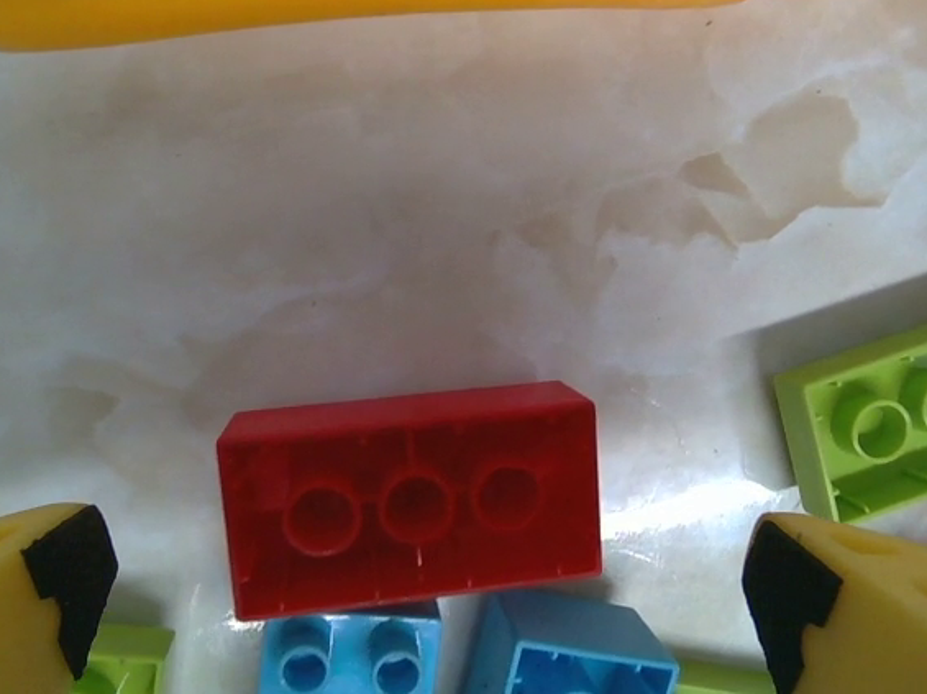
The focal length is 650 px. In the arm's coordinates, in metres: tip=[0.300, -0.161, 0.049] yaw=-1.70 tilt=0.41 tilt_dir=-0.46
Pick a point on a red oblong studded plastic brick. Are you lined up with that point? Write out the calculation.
Red oblong studded plastic brick: at (404, 497)
Where the gripper would land: (411, 496)
Offset right in the image ≈ -0.001 m
Offset up in the image ≈ 0.000 m
Image right, in the arm's axes = (cos(yaw), sin(yaw)) = (cos(-1.70), sin(-1.70)) = (-0.129, -0.992)
Image up, in the arm's axes = (-sin(yaw), cos(yaw)) = (0.992, -0.129)
Move = offset right * image right + offset up * image up = -0.001 * (-0.129, -0.992) + 0.000 * (0.992, -0.129) = (0.000, 0.001) m
Target = tip + move = (0.300, -0.161) + (0.000, 0.001) = (0.300, -0.160) m
Length of the move = sqrt(0.000^2 + 0.001^2) = 0.001 m
Lined up (within 0.02 m)? 0.001 < 0.02, so yes
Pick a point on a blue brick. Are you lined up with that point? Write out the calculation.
Blue brick: at (547, 643)
Where the gripper would land: (411, 496)
Offset right in the image ≈ 0.025 m
Offset up in the image ≈ -0.027 m
Image right, in the arm's axes = (cos(yaw), sin(yaw)) = (cos(-1.70), sin(-1.70)) = (-0.129, -0.992)
Image up, in the arm's axes = (-sin(yaw), cos(yaw)) = (0.992, -0.129)
Move = offset right * image right + offset up * image up = 0.025 * (-0.129, -0.992) + (-0.027) * (0.992, -0.129) = (-0.030, -0.021) m
Target = tip + move = (0.300, -0.161) + (-0.030, -0.021) = (0.270, -0.182) m
Length of the move = sqrt((-0.030)^2 + (-0.021)^2) = 0.037 m
Lined up (within 0.02 m)? 0.037 >= 0.02, so no
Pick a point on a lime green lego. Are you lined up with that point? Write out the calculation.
Lime green lego: at (870, 410)
Where the gripper would land: (411, 496)
Offset right in the image ≈ 0.097 m
Offset up in the image ≈ 0.011 m
Image right, in the arm's axes = (cos(yaw), sin(yaw)) = (cos(-1.70), sin(-1.70)) = (-0.129, -0.992)
Image up, in the arm's axes = (-sin(yaw), cos(yaw)) = (0.992, -0.129)
Move = offset right * image right + offset up * image up = 0.097 * (-0.129, -0.992) + 0.011 * (0.992, -0.129) = (-0.002, -0.098) m
Target = tip + move = (0.300, -0.161) + (-0.002, -0.098) = (0.298, -0.259) m
Length of the move = sqrt((-0.002)^2 + (-0.098)^2) = 0.098 m
Lined up (within 0.02 m)? 0.098 >= 0.02, so no
